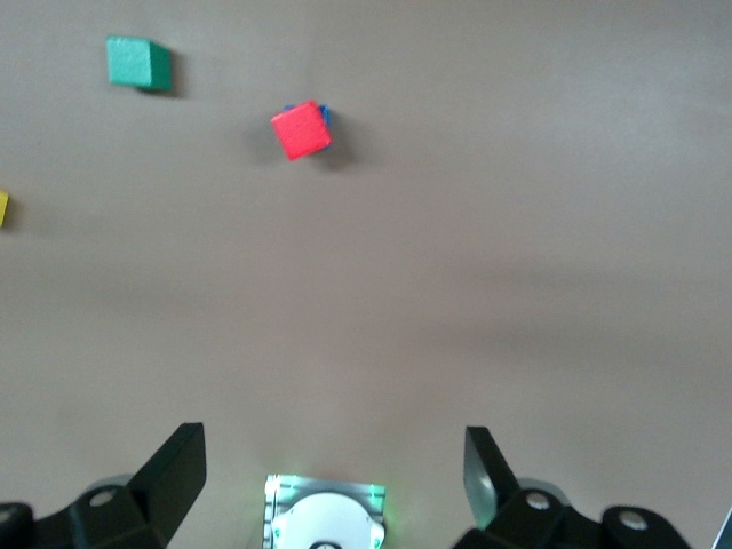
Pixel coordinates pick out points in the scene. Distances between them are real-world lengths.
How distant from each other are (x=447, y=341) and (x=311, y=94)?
0.383 meters

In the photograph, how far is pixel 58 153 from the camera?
56.6cm

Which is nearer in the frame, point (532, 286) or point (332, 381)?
point (532, 286)

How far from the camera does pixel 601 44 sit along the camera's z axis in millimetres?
528

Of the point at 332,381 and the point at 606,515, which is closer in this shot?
the point at 606,515

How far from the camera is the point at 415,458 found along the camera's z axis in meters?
0.708

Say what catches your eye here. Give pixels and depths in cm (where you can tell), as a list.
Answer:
- red block (301, 130): 47.5 cm
- blue block (324, 112)

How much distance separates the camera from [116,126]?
1.826ft

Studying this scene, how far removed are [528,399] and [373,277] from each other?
30.9 cm

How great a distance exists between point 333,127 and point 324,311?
25.0 centimetres

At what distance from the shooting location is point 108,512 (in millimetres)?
100

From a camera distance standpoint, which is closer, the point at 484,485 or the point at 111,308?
the point at 484,485

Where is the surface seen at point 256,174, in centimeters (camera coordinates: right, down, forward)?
(-14.6, -13.2, 57.5)

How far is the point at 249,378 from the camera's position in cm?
66.4

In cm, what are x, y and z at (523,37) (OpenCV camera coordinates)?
(18.5, -28.6, 52.5)

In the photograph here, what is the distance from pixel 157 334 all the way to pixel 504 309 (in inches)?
19.85

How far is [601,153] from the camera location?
0.566 m

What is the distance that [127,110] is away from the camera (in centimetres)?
55.1
